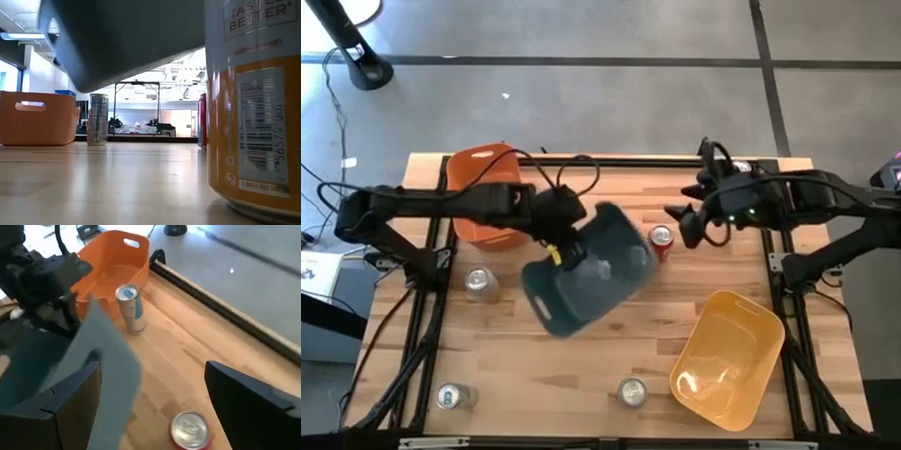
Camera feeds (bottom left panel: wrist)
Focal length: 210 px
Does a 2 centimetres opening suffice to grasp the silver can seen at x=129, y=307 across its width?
no
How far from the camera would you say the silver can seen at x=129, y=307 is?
472 millimetres or so.
